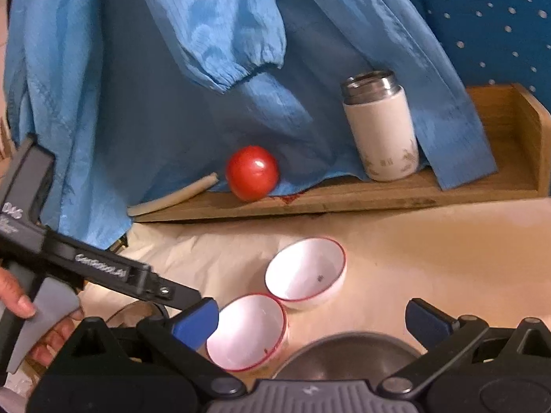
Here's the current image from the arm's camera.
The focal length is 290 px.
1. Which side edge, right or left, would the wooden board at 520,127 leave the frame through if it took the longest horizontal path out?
Left.
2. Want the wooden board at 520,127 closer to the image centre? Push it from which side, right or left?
Right.
